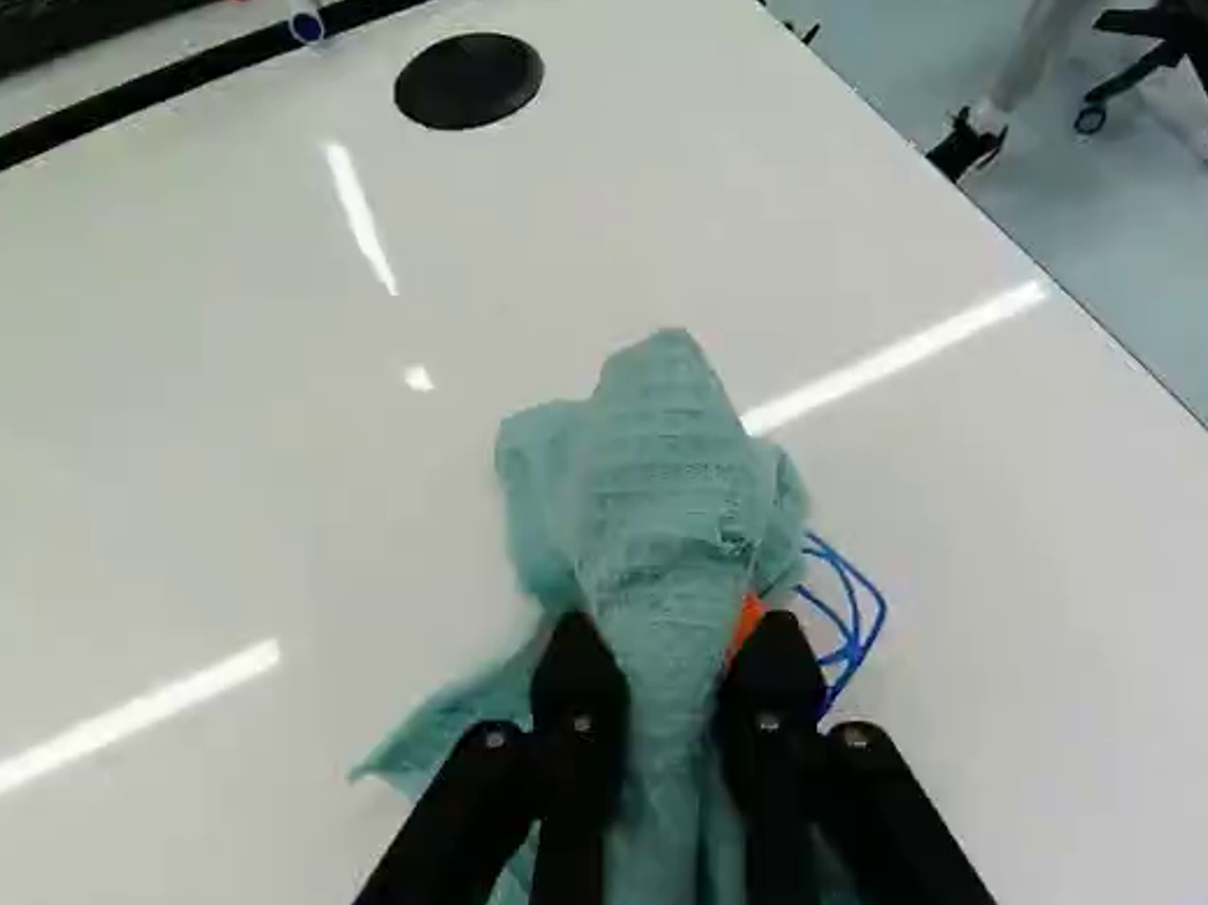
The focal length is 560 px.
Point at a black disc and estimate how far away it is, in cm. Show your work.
Position in the image: (471, 80)
Opposite edges: (399, 104), (538, 57)
Size in pixels = √((538 − 399)² + (104 − 57)²) = 147 px
Real size ≈ 8.8 cm
Depth = focal length × real size / size in pixels = 560 × 8.8 / 147 = 33.5 cm
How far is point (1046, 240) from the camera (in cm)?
132.0
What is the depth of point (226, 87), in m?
0.341
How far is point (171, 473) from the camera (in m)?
0.240
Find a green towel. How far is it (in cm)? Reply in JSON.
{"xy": [645, 506], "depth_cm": 14.6}
